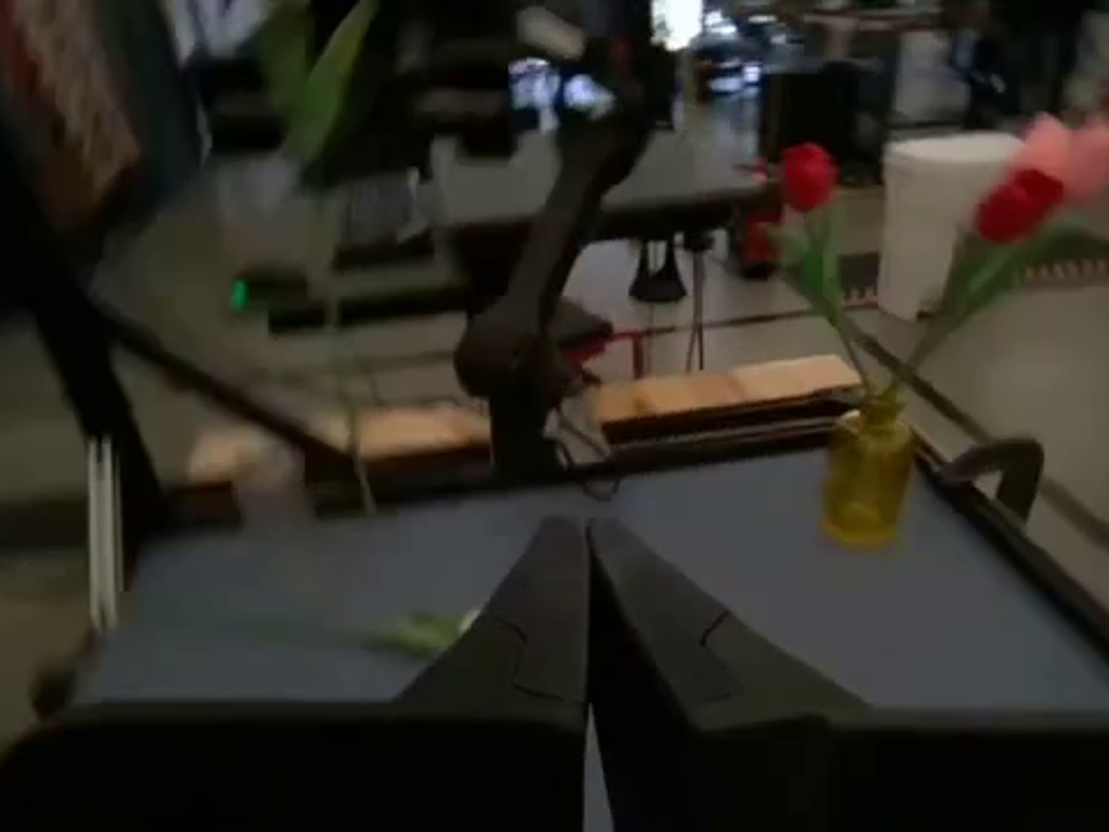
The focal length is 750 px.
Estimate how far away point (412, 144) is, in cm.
42.8
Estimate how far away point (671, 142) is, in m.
1.323
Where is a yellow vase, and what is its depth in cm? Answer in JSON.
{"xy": [869, 458], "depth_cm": 58.7}
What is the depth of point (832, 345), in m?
2.670
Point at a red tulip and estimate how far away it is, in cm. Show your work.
Location: (809, 172)
Opposite edges: (808, 144), (808, 211)
Size in the image = 211 - 144 = 67 px
Actual size ~ 4.5 cm
Distance from the camera = focal length * actual size / size in the image = 750 * 4.5 / 67 = 50.4 cm
